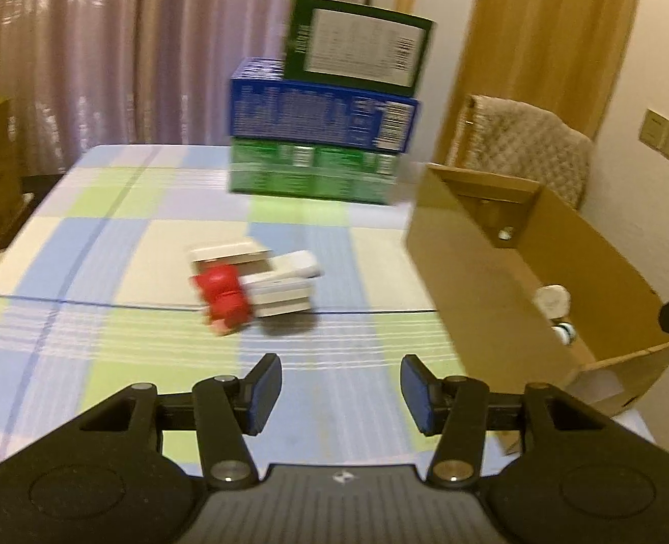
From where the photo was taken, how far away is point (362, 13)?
0.426 m

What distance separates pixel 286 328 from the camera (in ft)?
1.281

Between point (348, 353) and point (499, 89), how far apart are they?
27.46 inches

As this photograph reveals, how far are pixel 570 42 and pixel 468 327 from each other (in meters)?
0.798

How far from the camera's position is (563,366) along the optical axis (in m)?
0.236

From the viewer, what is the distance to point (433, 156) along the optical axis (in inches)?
32.73

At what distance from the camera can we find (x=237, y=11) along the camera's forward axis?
3.779 feet

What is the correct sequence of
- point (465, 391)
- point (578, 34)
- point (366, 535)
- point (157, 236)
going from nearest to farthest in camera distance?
point (366, 535), point (465, 391), point (157, 236), point (578, 34)

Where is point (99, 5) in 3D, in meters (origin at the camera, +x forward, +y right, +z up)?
(0.982, -0.917, 1.023)

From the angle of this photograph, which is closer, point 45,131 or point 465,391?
point 465,391

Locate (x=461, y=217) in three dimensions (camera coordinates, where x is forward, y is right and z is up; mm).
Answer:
(379, 132, 57)

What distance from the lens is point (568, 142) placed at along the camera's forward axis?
2.535ft

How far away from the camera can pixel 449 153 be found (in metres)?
0.807

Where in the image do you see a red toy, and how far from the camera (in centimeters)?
[222, 298], 36.5 centimeters

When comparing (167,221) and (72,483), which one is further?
(167,221)

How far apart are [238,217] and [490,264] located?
35.4 cm

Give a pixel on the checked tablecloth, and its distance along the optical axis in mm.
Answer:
[98, 262], 411 mm

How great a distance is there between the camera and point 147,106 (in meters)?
1.253

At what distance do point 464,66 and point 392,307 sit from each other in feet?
1.875
